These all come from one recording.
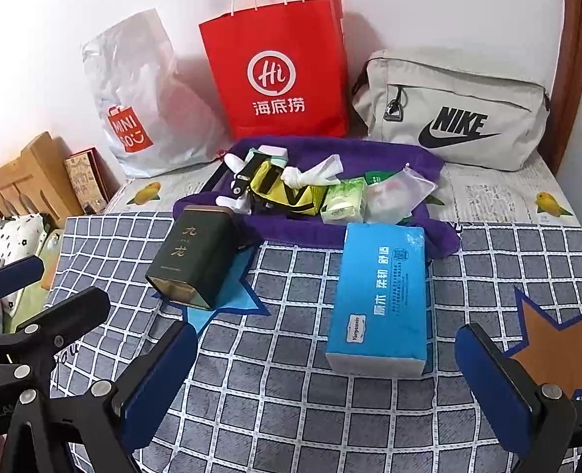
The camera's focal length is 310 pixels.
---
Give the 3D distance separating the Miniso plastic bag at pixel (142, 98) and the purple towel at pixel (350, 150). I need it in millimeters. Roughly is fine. That's roughly 379 mm.
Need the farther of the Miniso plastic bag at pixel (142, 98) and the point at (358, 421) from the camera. The Miniso plastic bag at pixel (142, 98) is further.
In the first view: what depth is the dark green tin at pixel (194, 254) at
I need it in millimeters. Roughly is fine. About 346 mm.
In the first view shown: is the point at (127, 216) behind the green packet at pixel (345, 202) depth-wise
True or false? true
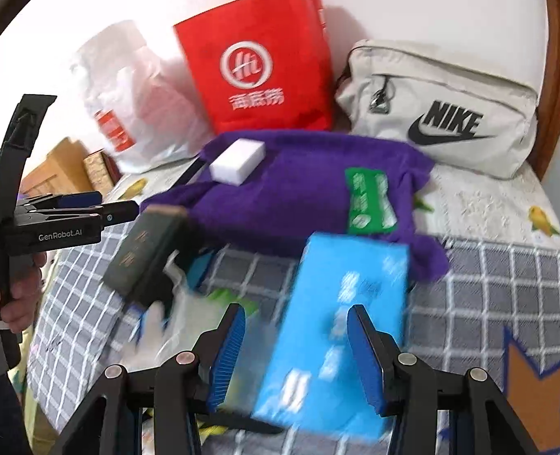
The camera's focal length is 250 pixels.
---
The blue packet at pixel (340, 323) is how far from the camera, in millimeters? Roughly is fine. Maybe 161 mm.
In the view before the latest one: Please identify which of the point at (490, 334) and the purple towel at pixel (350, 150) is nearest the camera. The point at (490, 334) is closest.
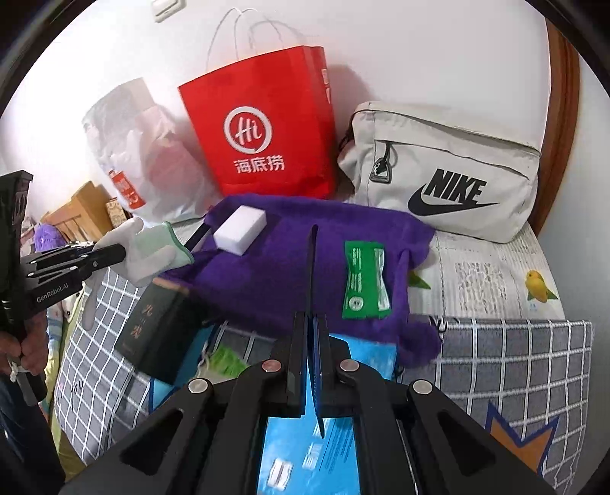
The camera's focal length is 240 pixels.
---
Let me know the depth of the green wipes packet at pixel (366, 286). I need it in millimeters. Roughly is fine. I'd estimate 278 mm.
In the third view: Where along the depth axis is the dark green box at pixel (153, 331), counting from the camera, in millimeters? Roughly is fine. Close to 217 mm.
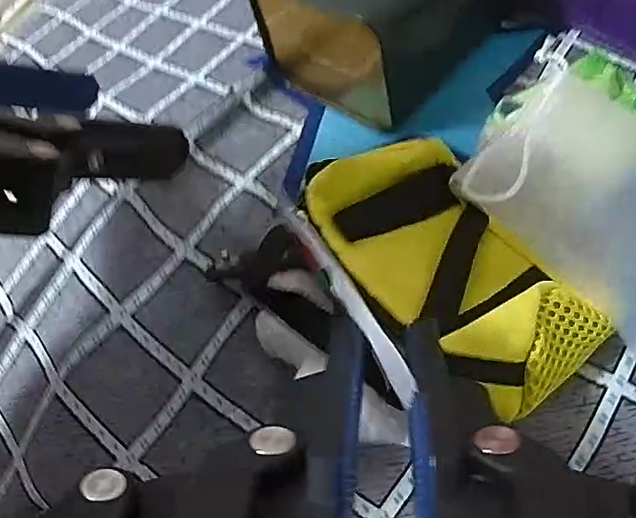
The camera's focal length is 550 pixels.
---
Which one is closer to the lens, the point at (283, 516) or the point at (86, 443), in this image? That's the point at (283, 516).
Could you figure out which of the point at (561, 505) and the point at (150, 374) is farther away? The point at (150, 374) lies farther out.
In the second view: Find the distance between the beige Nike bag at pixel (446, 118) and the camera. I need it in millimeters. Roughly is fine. About 278 mm.
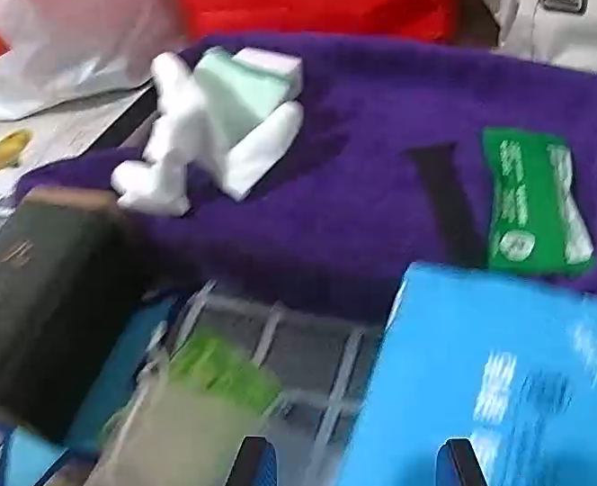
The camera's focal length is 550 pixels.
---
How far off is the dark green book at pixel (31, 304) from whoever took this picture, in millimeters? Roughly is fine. I'd estimate 238 mm.
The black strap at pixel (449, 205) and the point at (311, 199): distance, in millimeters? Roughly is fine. I'd say 80 mm.
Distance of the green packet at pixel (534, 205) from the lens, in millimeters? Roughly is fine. 281 mm or so.
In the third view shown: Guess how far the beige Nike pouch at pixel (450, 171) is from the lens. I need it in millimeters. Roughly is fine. It's roughly 268 mm from the lens.
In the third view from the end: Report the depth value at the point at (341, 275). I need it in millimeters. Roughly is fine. Estimated at 301 mm.
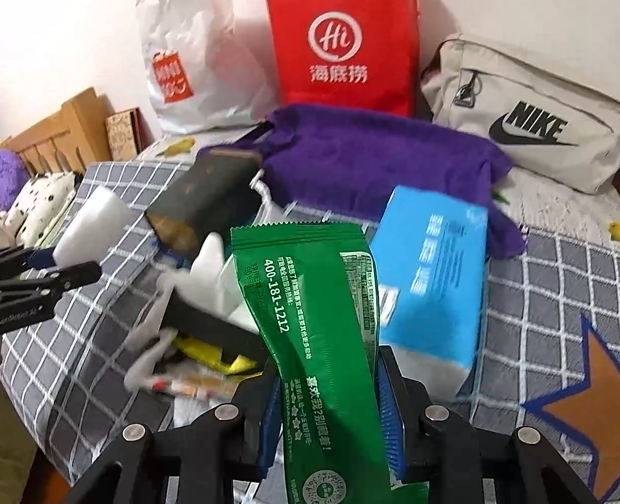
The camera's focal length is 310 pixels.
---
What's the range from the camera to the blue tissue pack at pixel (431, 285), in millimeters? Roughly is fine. Somewhere near 188 mm.
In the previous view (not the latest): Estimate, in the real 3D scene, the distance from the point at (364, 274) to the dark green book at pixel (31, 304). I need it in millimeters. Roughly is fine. Best guess: 155 mm.
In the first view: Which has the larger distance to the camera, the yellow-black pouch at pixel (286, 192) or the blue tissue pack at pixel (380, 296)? That's the yellow-black pouch.
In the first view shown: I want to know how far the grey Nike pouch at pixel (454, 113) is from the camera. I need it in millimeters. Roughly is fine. 412 mm, roughly.
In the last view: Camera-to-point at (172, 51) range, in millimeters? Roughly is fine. It's about 404 mm away.
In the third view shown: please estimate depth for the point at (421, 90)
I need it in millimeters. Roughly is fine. Roughly 312 mm.
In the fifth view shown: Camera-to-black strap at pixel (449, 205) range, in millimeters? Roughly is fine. Around 302 mm.
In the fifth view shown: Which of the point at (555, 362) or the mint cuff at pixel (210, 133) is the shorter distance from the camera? It's the point at (555, 362).
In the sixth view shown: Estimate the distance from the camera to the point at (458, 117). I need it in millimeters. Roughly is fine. The point at (458, 117) sits about 393 mm away.
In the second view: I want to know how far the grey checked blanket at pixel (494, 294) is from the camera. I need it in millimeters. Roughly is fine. Depth: 183 mm.
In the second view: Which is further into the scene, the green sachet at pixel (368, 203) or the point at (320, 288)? The farther one is the green sachet at pixel (368, 203).
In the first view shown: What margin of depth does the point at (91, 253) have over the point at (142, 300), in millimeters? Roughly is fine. 90 mm.
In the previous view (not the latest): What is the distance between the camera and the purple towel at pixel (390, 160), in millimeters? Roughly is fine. 338 mm from the camera.
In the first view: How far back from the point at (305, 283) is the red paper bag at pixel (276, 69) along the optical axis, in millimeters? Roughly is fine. That's about 94 mm.
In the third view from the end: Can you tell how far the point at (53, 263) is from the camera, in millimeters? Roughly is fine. Close to 236 mm.
